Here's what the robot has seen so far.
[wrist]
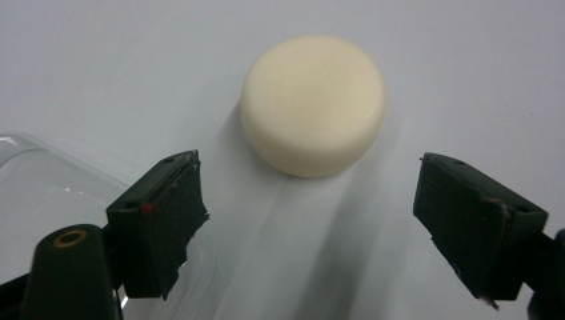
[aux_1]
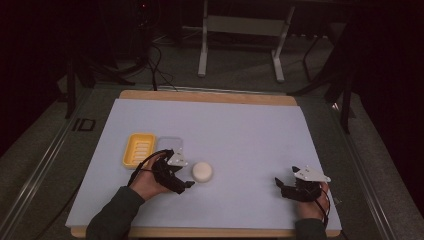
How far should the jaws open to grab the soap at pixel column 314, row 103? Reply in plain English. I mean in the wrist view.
Looks like 2.4 inches.
